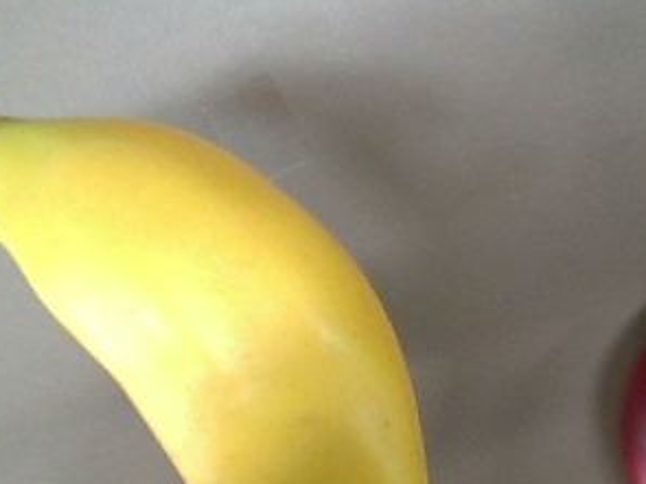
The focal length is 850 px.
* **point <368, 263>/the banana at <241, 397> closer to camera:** banana at <241, 397>
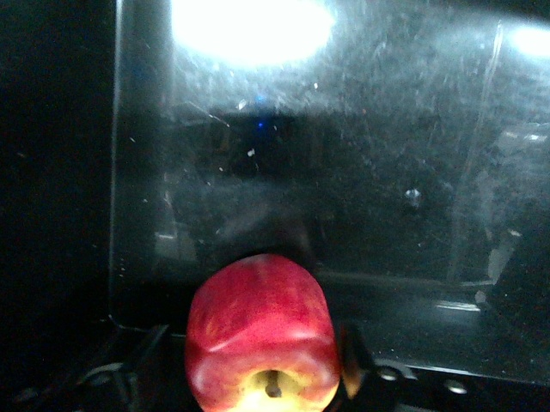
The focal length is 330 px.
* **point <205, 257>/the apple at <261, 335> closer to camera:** apple at <261, 335>
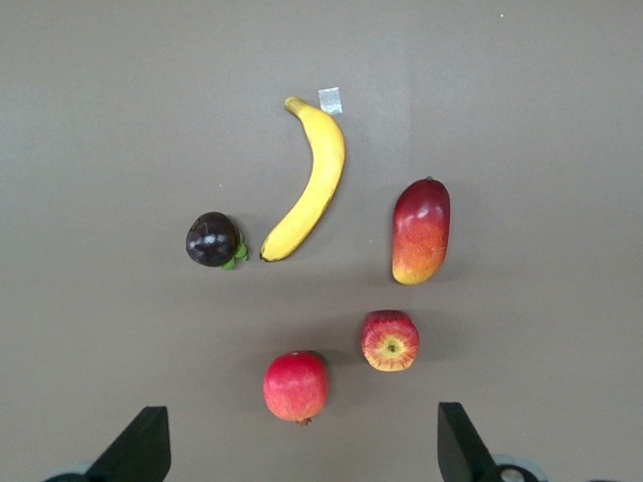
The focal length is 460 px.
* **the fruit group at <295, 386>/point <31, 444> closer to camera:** fruit group at <295, 386>
